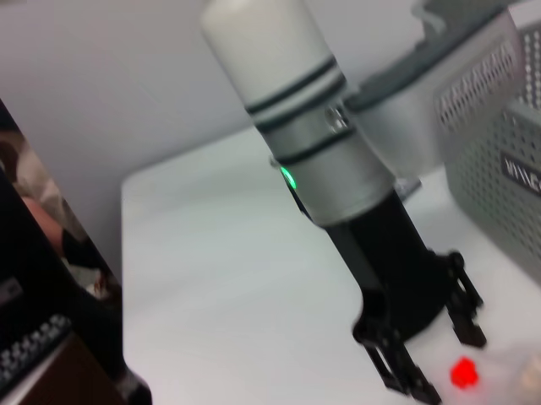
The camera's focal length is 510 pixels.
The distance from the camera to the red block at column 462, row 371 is 13.8 inches.
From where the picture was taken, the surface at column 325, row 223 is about 11.4 inches away.
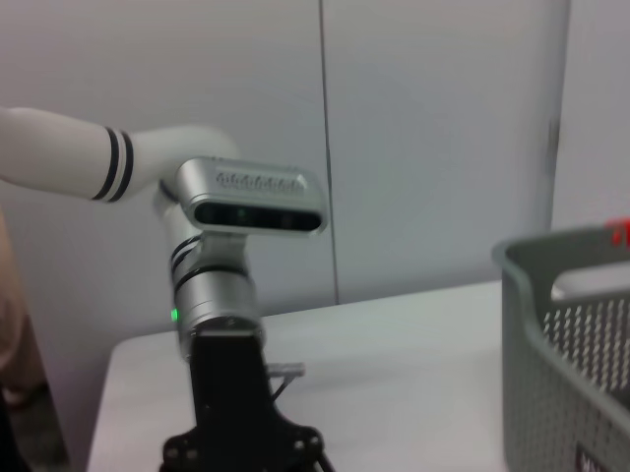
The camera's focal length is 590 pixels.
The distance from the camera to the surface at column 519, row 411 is 17.6 inches.
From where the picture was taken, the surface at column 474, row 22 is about 28.8 inches away.
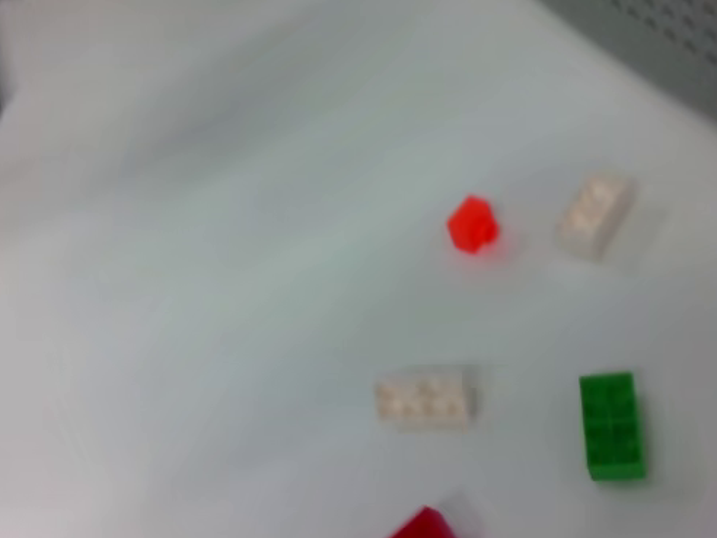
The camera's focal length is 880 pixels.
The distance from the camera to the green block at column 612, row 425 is 10.7 inches.
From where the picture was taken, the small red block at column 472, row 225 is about 13.2 inches away.
